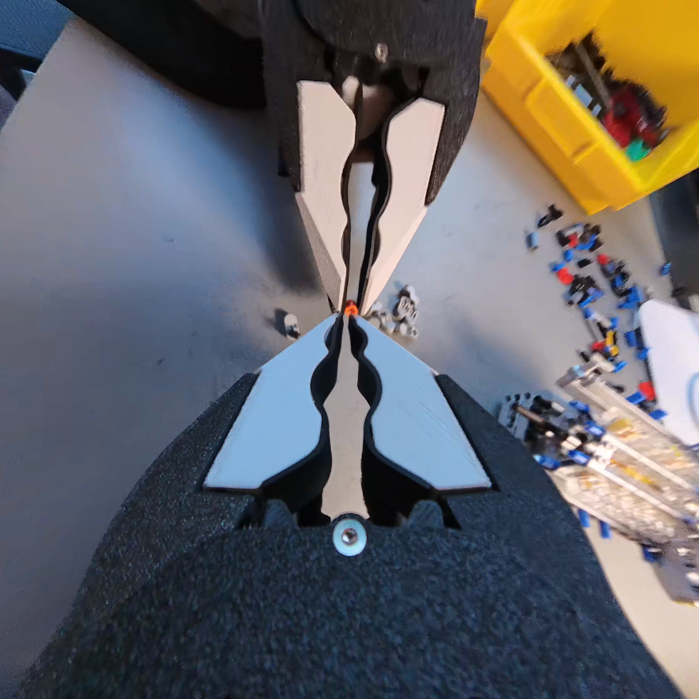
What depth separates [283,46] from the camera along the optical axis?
11.5 centimetres

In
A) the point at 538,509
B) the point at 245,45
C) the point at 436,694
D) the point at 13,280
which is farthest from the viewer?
the point at 245,45

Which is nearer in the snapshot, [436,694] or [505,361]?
[436,694]

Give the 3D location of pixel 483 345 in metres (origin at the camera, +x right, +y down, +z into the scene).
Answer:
(0.102, -0.003, 0.224)

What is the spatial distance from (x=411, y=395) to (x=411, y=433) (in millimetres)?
15

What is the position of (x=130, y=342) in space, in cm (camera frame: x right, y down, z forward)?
(-11.2, -0.3, 15.0)

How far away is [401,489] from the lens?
0.068m

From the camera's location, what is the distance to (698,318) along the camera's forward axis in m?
0.324

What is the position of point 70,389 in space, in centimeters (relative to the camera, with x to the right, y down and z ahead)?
(-13.1, 1.9, 13.8)

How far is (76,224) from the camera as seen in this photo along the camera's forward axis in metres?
0.157

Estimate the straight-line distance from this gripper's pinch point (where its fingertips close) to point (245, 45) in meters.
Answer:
0.217

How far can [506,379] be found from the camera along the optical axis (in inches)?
8.76

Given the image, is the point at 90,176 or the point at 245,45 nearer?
the point at 90,176

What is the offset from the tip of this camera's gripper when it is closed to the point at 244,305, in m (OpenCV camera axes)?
(-0.062, -0.012, 0.022)

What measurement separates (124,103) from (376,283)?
196 mm

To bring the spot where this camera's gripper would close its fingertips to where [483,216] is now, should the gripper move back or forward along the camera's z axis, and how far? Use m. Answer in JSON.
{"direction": "forward", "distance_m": 0.111}

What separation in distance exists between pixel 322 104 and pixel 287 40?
2.3cm

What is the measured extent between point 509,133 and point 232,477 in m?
0.408

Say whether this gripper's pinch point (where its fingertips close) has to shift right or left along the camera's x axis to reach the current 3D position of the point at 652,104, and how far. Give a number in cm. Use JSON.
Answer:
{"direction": "right", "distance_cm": 40.0}

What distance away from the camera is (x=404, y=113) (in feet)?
0.425

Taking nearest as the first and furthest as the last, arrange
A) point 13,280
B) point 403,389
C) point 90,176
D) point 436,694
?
point 436,694, point 403,389, point 13,280, point 90,176

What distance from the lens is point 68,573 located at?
122 millimetres

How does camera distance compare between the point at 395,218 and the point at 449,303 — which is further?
the point at 449,303

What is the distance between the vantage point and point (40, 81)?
0.169 meters

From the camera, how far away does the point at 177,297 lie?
0.163 meters

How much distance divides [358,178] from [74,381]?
8.70 inches

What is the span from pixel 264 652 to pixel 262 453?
37 mm
